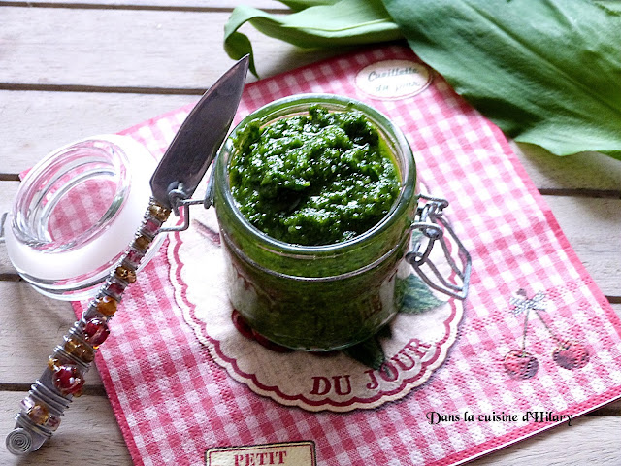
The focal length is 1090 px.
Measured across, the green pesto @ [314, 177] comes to 53 millimeters.
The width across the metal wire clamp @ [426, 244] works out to 20 millimeters.
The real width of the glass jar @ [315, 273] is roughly 59 millimeters.
